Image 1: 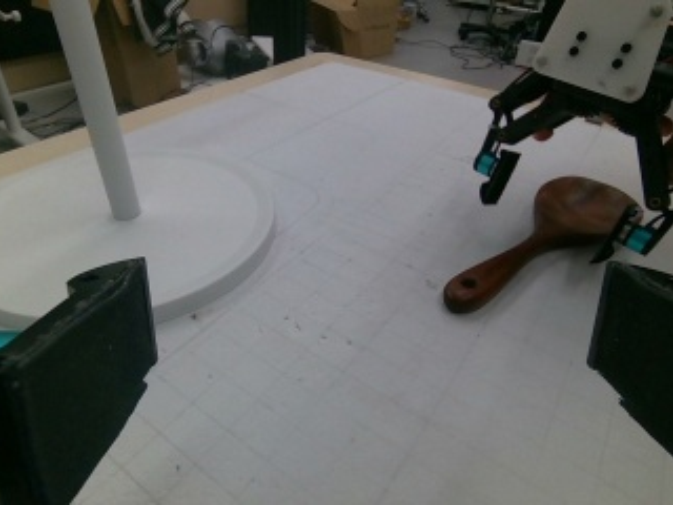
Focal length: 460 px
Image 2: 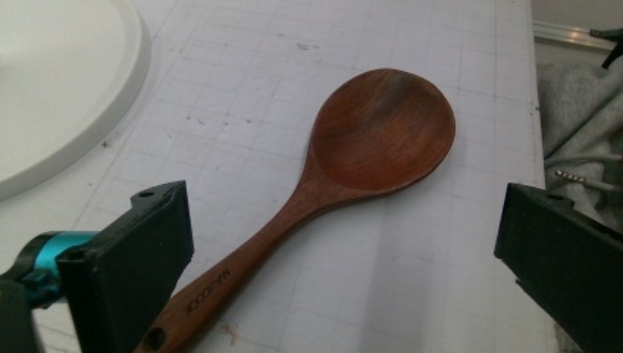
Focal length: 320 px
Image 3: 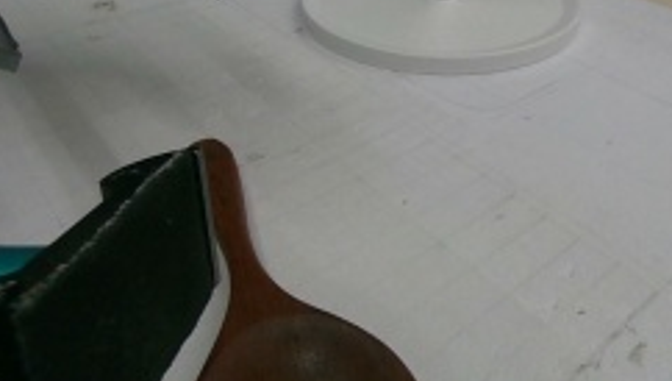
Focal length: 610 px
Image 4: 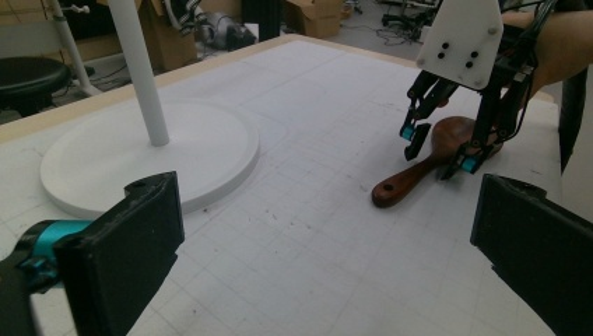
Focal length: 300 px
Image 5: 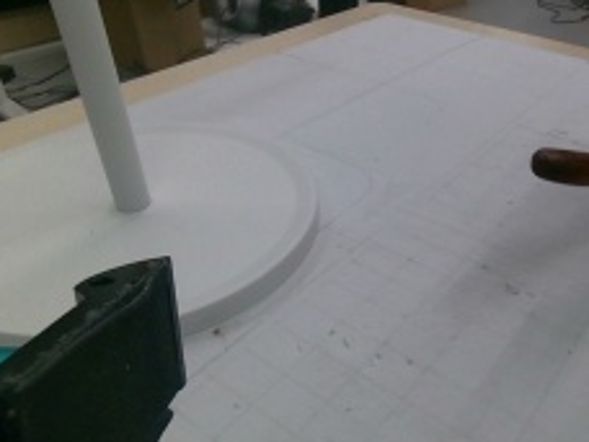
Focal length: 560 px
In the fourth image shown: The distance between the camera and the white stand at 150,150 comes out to 30.9 centimetres.
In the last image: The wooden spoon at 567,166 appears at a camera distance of 22.6 centimetres.
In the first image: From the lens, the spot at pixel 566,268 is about 31.9 centimetres away.
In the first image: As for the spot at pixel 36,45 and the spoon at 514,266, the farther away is the spot at pixel 36,45.
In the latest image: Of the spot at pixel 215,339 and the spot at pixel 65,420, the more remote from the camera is the spot at pixel 215,339.
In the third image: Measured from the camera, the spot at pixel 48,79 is 39.2 centimetres away.
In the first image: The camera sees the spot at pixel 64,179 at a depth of 35.3 centimetres.
